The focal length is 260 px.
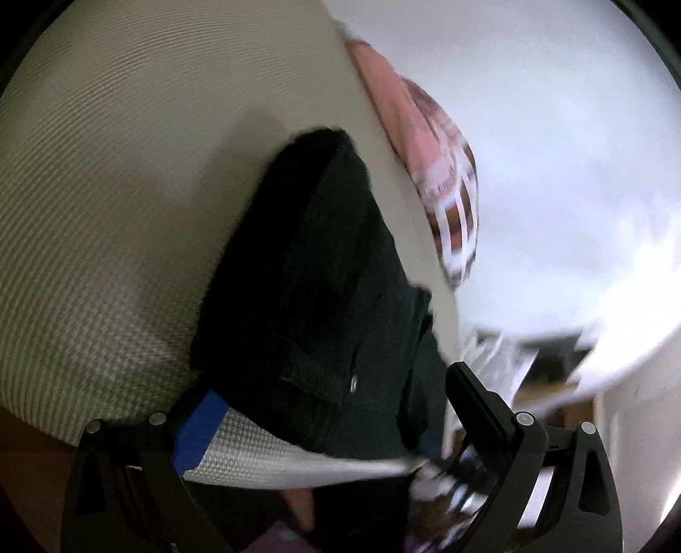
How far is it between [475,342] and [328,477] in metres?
1.220

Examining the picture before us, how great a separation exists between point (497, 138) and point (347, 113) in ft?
1.572

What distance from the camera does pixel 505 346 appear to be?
4.183 feet

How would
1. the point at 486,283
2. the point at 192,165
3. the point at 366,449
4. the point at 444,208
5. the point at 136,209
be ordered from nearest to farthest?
the point at 136,209, the point at 192,165, the point at 366,449, the point at 444,208, the point at 486,283

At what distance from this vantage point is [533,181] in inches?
21.88

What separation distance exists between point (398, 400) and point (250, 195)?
23.5cm

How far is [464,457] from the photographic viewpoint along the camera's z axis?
240 millimetres

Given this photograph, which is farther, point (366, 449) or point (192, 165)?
point (366, 449)

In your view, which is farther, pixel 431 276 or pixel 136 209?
pixel 431 276

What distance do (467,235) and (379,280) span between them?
1.712ft

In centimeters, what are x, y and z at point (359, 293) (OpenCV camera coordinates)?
(1.0, 0.3, 14.1)

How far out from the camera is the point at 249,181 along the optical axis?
13.4 cm

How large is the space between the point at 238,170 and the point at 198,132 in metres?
0.034

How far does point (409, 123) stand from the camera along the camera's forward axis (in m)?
0.362

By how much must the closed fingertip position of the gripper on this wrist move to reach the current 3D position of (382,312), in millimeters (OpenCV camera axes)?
(31, -17, 59)

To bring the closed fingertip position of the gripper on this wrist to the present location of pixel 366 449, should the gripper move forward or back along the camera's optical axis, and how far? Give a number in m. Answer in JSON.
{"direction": "forward", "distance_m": 0.064}

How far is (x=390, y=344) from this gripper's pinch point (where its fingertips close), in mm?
98

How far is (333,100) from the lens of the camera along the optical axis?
236 mm

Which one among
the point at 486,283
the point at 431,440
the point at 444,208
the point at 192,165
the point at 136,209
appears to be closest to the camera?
the point at 136,209

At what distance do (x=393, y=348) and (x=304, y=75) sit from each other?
278mm

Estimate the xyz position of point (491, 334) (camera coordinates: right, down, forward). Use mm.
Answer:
(883, 268, 1342)

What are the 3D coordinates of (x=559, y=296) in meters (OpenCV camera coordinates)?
(1.040, 0.039, 0.925)

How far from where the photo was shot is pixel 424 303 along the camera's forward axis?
0.341 meters

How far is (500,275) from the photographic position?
0.919 meters

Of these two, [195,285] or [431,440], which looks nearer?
[195,285]

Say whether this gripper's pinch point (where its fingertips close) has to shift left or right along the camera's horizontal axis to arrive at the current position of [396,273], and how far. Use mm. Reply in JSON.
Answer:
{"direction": "right", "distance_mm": 41}

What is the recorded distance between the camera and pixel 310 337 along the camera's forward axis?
108 millimetres
